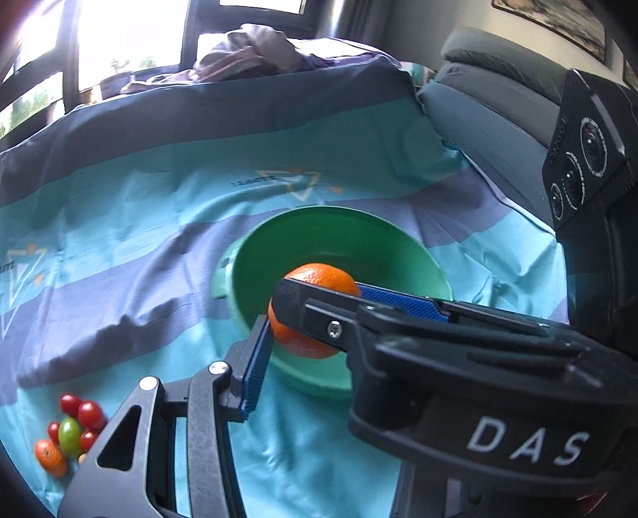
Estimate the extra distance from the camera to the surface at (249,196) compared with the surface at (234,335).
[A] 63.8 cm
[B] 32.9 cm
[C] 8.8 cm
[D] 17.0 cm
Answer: D
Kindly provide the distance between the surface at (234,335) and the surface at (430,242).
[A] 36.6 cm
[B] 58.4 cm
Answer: A
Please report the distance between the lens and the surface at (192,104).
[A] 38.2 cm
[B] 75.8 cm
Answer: A
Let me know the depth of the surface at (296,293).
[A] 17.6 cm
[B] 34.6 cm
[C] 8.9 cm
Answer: C
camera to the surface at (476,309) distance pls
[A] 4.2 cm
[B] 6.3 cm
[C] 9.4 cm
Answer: C
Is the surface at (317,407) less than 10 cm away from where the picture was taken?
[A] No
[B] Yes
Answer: A
